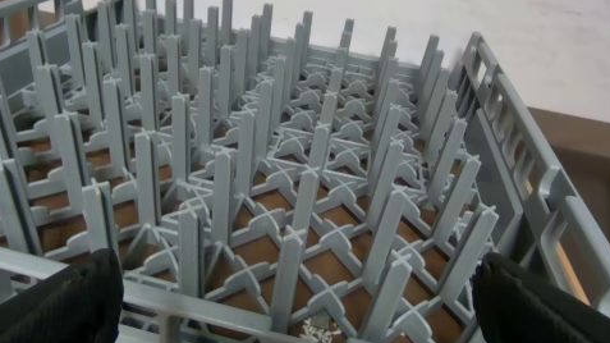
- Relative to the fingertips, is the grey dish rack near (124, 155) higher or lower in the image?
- Higher.
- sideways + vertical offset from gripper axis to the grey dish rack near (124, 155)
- Left 147 millimetres; down 103 millimetres.
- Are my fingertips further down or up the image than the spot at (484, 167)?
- Down.
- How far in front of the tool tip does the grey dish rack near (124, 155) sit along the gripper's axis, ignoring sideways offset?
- Approx. 230 millimetres.
